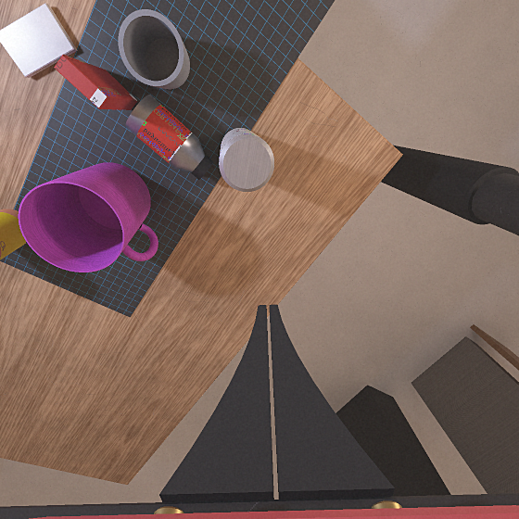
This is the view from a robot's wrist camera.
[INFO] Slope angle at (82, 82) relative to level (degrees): 1
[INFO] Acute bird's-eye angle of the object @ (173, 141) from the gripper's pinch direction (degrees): 46
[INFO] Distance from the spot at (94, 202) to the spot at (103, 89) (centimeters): 17
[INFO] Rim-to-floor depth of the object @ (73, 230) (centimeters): 12
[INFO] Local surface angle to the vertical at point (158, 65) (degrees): 90
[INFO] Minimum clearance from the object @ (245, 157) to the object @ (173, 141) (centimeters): 1
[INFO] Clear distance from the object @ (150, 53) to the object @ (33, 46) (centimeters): 7
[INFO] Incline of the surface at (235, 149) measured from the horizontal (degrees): 1
